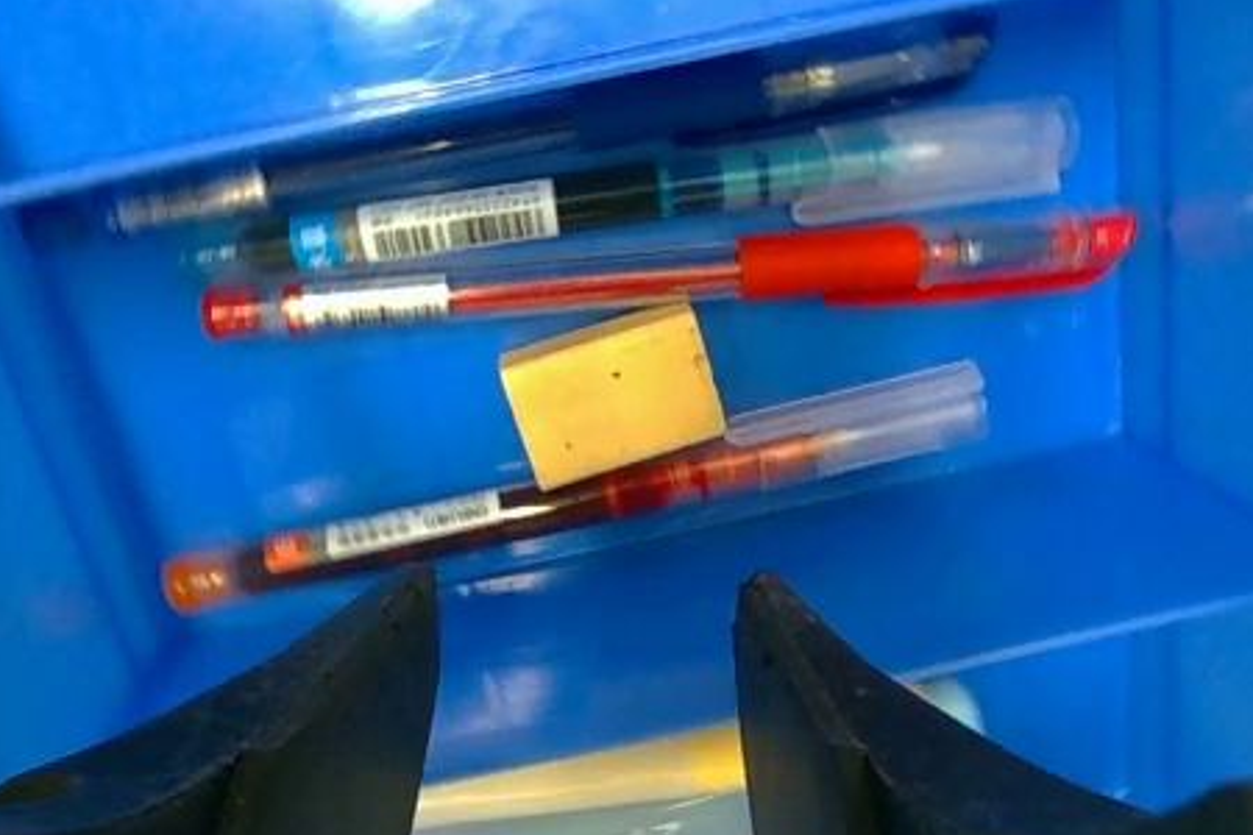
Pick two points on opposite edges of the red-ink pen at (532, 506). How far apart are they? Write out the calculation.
True span ≈ 14.3 cm
Opposite edges: (165, 595), (985, 398)
Span in pixels = √((985 − 165)² + (595 − 398)²) = 843 px
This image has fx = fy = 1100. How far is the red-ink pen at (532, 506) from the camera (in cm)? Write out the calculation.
Depth = focal length × true span ÷ span in pixels = 1100 × 14.3 ÷ 843 = 18.7 cm
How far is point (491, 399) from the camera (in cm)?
18.5
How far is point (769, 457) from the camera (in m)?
0.184
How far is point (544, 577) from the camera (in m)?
0.191
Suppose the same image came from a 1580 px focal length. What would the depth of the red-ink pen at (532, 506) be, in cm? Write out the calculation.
Depth = focal length × true span ÷ span in pixels = 1580 × 14.3 ÷ 843 = 26.8 cm
